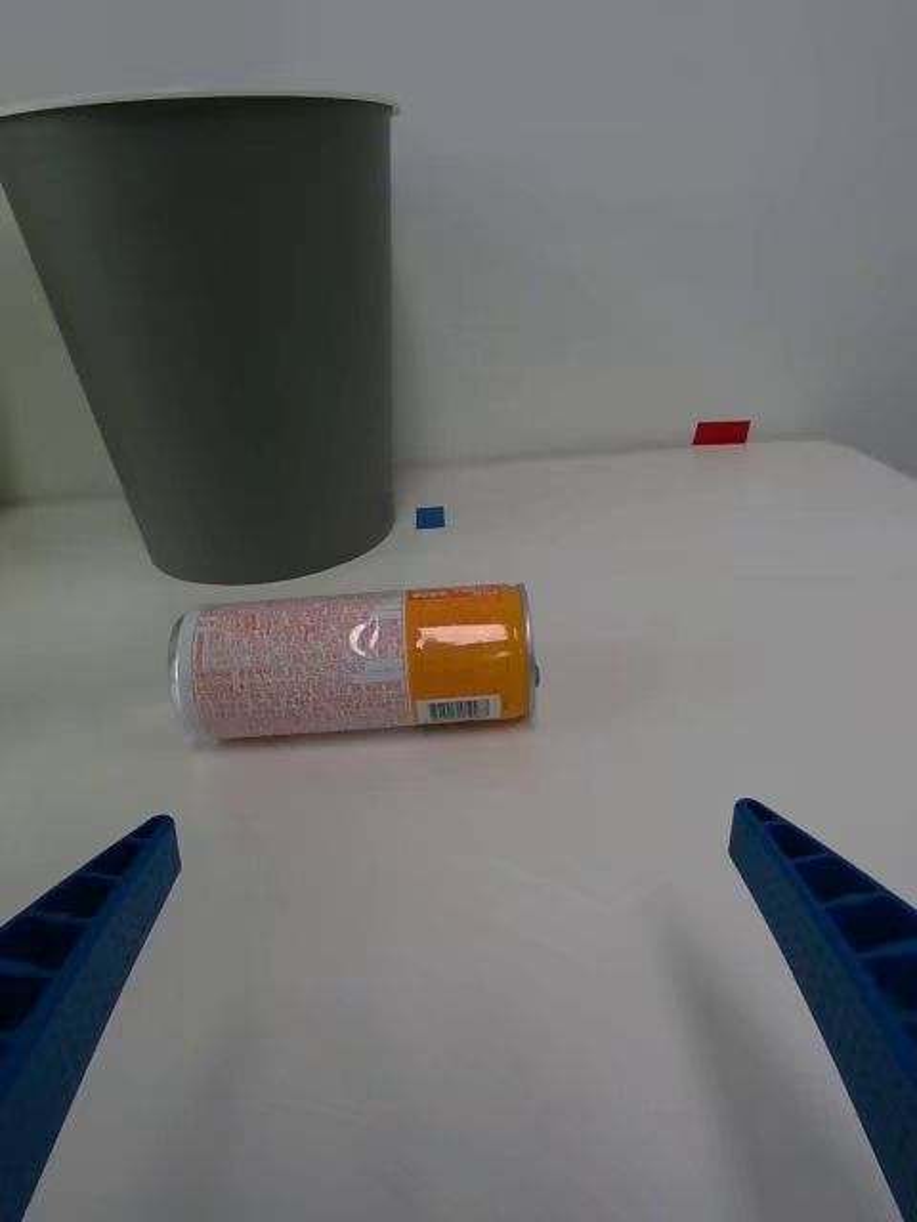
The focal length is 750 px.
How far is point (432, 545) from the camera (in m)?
0.458
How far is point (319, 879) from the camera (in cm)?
23.3
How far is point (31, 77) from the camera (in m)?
0.450
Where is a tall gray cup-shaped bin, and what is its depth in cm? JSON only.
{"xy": [230, 325], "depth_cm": 34.8}
